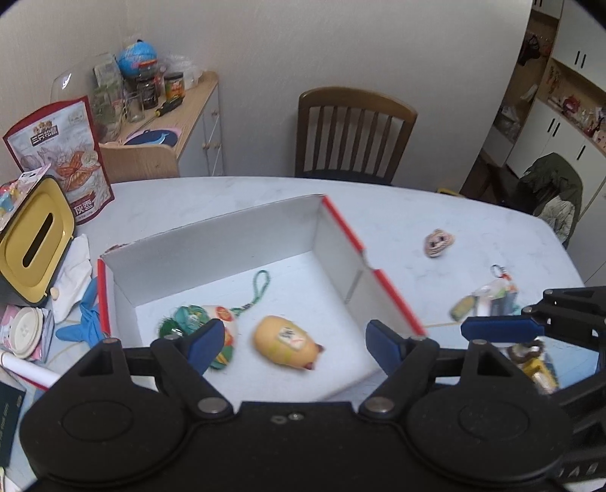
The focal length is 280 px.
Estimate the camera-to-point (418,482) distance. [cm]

3.5 cm.

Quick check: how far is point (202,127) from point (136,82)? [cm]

27.7 cm.

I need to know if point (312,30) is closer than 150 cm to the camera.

Yes.

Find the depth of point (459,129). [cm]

110.7 cm.

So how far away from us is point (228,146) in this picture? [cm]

113.7 cm.

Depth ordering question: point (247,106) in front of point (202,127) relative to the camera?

No.

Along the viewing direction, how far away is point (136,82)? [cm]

62.1 cm.

